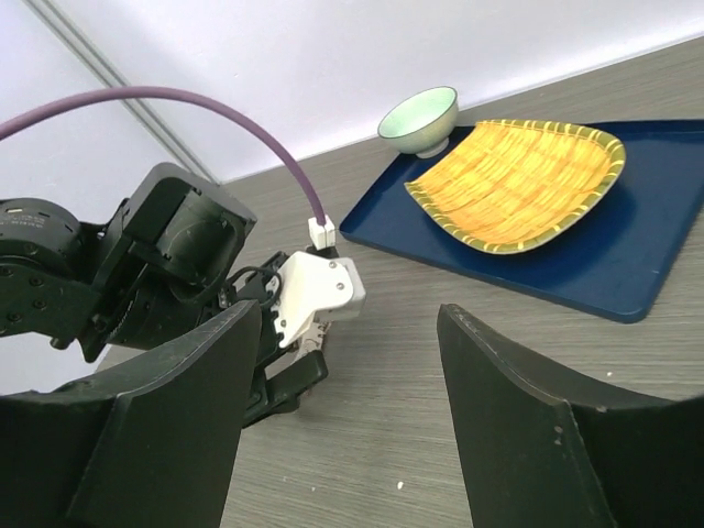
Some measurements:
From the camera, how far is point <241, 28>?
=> 67 centimeters or so.
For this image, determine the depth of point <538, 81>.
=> It's about 58 centimeters away.
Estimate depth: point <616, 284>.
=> I'd estimate 34 centimeters.
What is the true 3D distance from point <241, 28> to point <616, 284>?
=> Looks like 64 centimeters.
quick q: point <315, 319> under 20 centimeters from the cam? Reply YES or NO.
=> NO
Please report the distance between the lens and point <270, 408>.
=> Roughly 34 centimeters.
